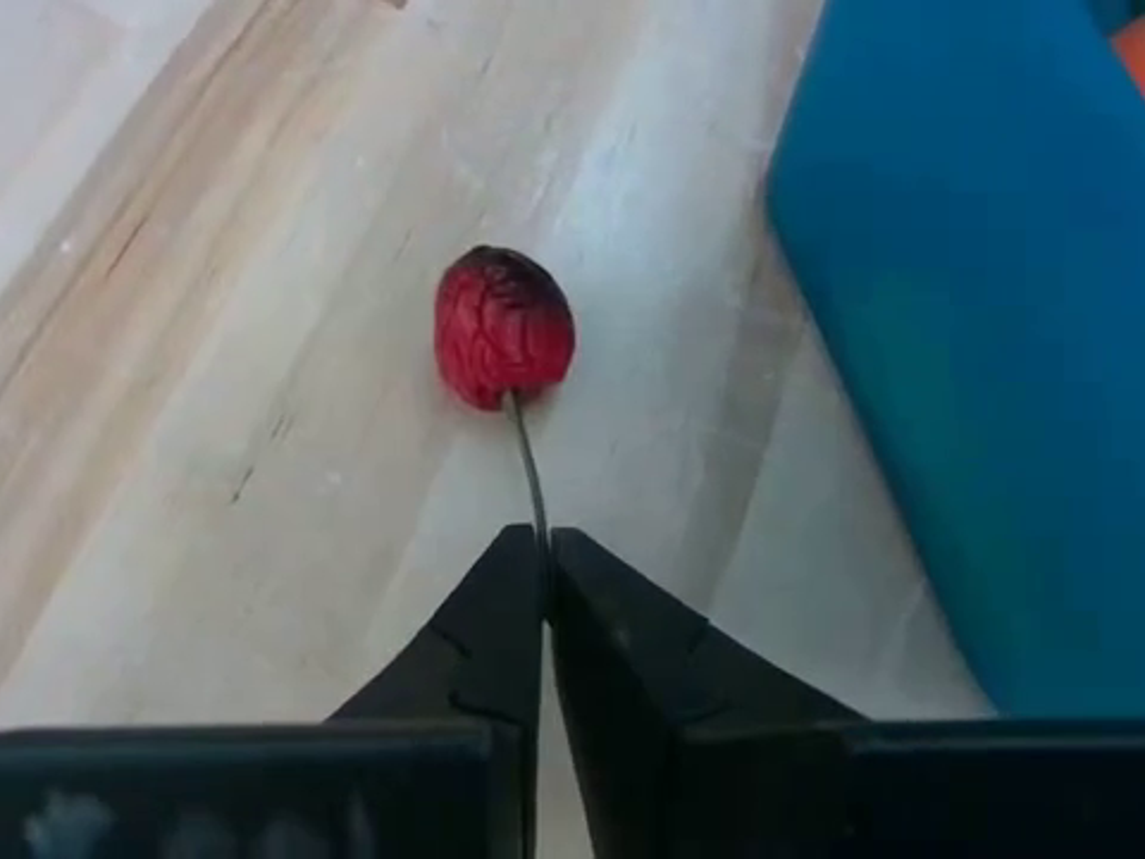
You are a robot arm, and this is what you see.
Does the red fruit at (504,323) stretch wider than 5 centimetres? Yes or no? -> no
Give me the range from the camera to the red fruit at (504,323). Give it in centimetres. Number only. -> 11.2
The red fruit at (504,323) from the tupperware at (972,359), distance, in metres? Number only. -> 0.060
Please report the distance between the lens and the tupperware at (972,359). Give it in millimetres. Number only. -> 93
